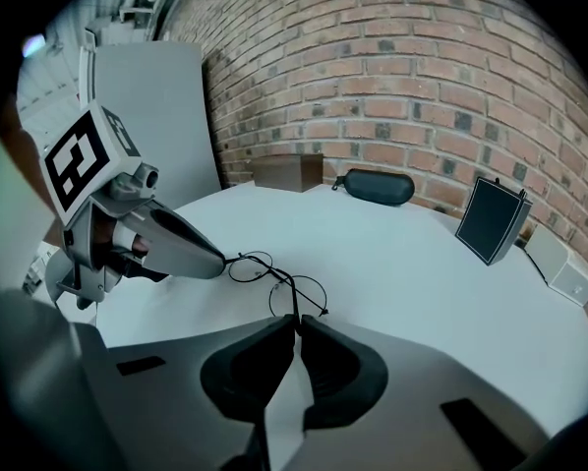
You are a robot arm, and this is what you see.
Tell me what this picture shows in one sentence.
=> A gripper's view shows a pair of thin-framed glasses being held between its dark fingertips and another gripper with a black-and-white marker, with a brown box, a dark rounded case and other boxy items near a brick wall.
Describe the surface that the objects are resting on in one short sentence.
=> The objects are resting on a smooth white tabletop.
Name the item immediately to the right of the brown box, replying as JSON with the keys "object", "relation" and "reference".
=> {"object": "dark rounded case", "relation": "next to", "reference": "brown box"}
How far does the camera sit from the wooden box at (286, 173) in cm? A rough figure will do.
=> 39 centimeters
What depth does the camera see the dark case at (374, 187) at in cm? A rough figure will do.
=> 30 centimeters
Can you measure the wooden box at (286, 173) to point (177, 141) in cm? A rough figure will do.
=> 56 centimeters
